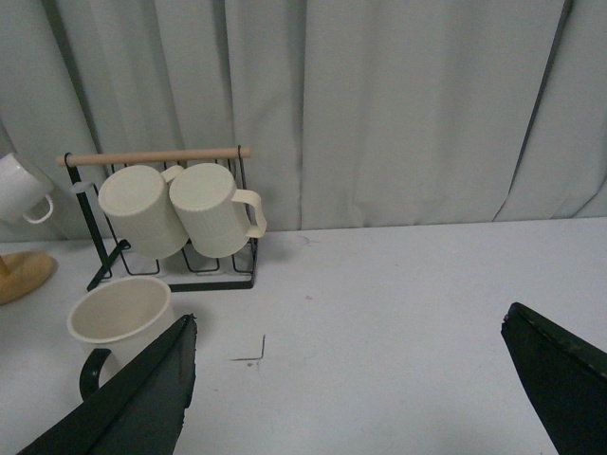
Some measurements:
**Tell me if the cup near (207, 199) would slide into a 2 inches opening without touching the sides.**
Nope.

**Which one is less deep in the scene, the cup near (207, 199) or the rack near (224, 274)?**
That would be the cup.

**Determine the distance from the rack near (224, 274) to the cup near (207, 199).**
About 15.2 centimeters apart.

